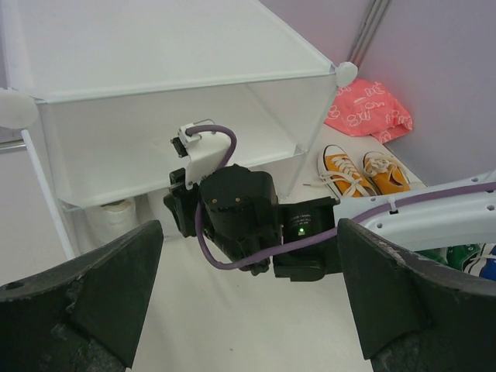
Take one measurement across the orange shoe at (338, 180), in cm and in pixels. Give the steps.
Physical span ≈ 8.0 cm
Opposite edges: (329, 188), (355, 167)
Span in pixels = √((355 − 329)² + (188 − 167)²) = 33 px
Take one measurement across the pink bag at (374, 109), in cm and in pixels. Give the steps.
Physical span ≈ 16.2 cm
Opposite edges: (364, 135), (384, 87)
Span in pixels = √((384 − 364)² + (135 − 87)²) = 52 px
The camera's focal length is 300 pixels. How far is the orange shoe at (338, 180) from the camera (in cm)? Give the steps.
Distance = focal length × physical span ÷ span in pixels = 300 × 8.0 ÷ 33 = 72.7 cm
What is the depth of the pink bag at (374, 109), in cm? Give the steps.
Distance = focal length × physical span ÷ span in pixels = 300 × 16.2 ÷ 52 = 93.5 cm
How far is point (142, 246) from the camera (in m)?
0.125
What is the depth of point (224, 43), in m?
0.425
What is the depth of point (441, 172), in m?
0.845
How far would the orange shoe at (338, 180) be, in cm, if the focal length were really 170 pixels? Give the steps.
Distance = focal length × physical span ÷ span in pixels = 170 × 8.0 ÷ 33 = 41.2 cm
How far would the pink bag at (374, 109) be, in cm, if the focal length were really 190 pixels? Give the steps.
Distance = focal length × physical span ÷ span in pixels = 190 × 16.2 ÷ 52 = 59.2 cm
